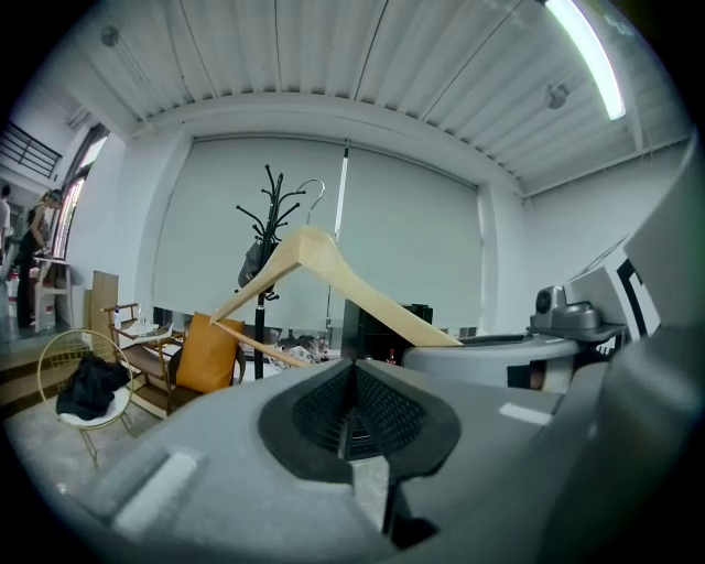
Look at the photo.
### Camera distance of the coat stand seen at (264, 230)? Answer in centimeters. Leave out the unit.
81.8

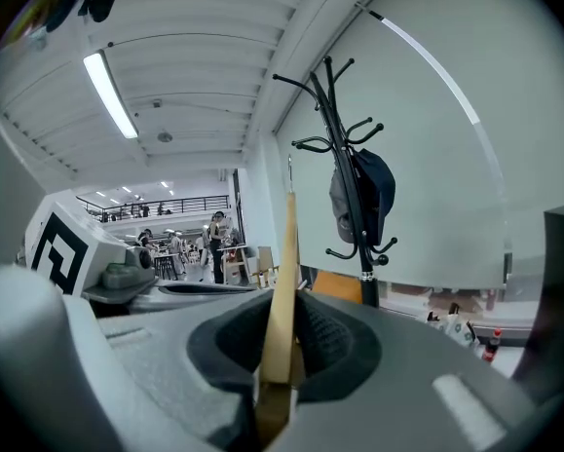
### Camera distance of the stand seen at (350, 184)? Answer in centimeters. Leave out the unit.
37.6

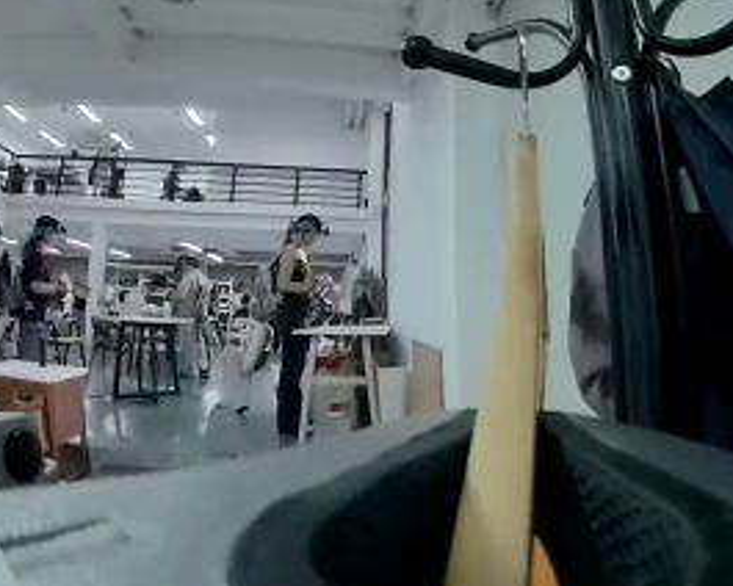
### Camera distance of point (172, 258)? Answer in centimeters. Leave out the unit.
433.6

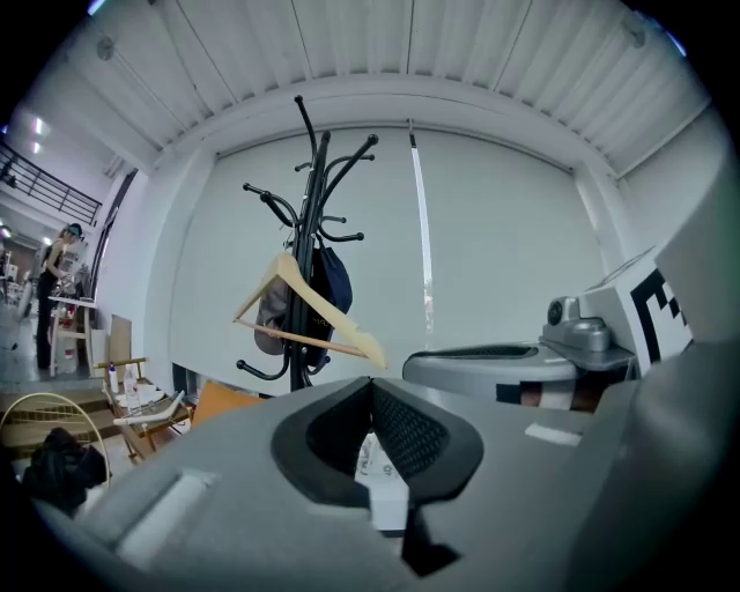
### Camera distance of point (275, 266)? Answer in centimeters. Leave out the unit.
30.9

